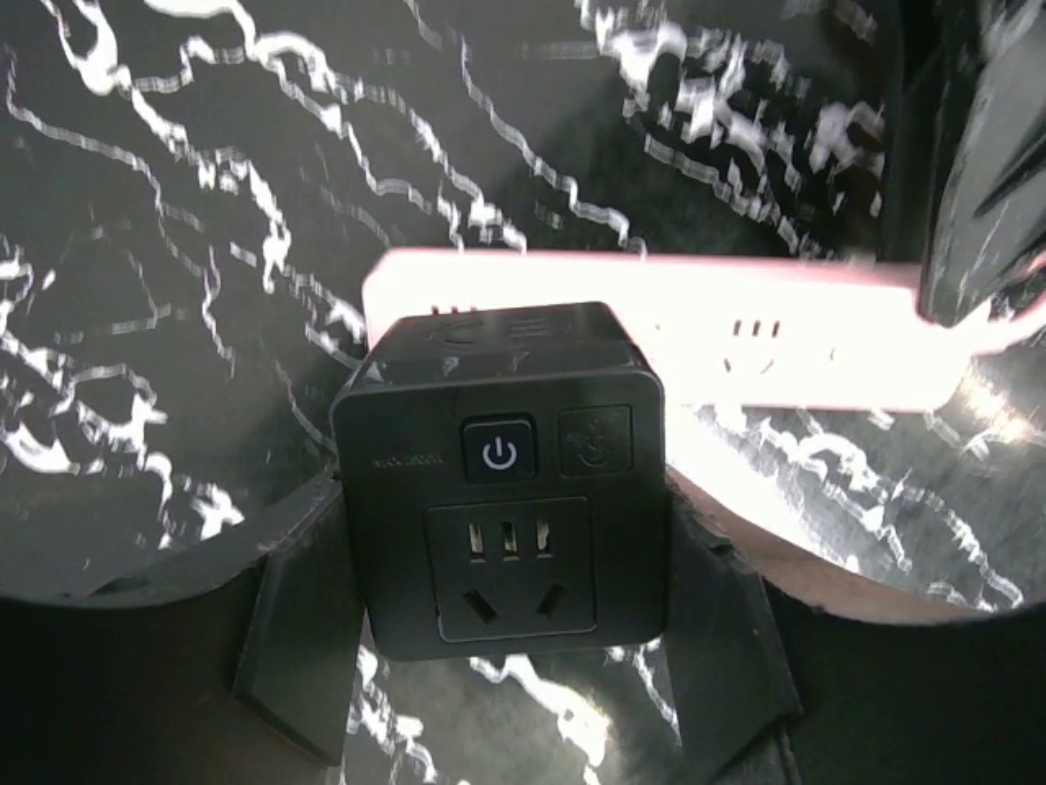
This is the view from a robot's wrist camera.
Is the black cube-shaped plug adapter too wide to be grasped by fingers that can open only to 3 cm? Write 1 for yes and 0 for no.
1
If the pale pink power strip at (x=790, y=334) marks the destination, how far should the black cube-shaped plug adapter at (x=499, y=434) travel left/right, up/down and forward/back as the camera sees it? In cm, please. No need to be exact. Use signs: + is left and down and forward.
-9, -3, +9
